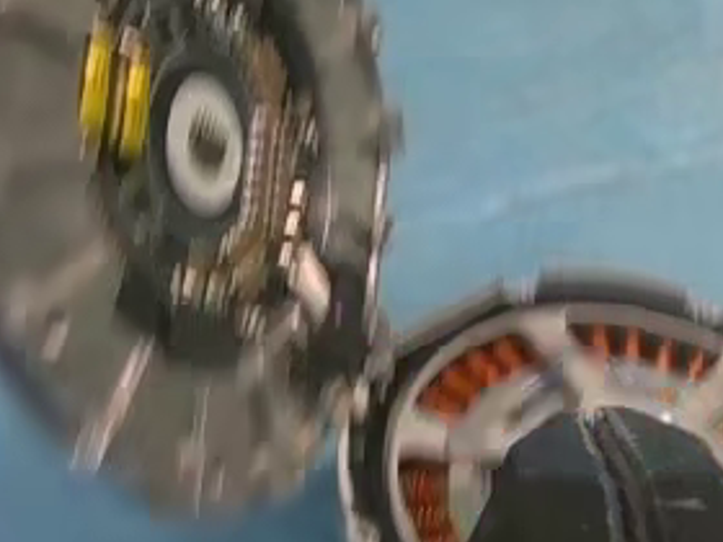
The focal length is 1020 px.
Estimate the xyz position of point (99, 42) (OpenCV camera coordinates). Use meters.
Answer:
(-0.029, -0.025, 0.119)

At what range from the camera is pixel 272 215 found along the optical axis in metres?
0.152

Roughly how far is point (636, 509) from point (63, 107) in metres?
0.074

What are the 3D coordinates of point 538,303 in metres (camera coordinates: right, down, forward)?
(0.035, 0.007, 0.197)

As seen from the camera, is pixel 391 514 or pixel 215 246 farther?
pixel 391 514

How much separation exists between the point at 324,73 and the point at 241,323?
0.135ft

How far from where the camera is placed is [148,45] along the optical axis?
12.8 cm

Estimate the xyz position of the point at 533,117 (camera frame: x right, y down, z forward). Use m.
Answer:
(0.056, -0.049, 0.329)

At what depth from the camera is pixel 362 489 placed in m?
0.166

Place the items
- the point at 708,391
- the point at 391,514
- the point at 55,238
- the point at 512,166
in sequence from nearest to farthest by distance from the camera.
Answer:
the point at 55,238 < the point at 391,514 < the point at 708,391 < the point at 512,166

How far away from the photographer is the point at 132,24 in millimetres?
125

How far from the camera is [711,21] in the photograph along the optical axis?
0.404 metres

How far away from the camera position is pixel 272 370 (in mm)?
147

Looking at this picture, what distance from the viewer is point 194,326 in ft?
0.439

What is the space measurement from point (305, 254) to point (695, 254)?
0.158m

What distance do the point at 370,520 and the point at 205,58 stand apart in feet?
0.244

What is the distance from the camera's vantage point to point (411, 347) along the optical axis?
188 mm

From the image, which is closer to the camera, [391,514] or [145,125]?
[145,125]

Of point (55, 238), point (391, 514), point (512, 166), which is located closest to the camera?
point (55, 238)

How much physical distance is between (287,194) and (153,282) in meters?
0.033

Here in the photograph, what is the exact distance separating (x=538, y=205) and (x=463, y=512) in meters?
0.144

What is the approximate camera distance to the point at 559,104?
1.109ft
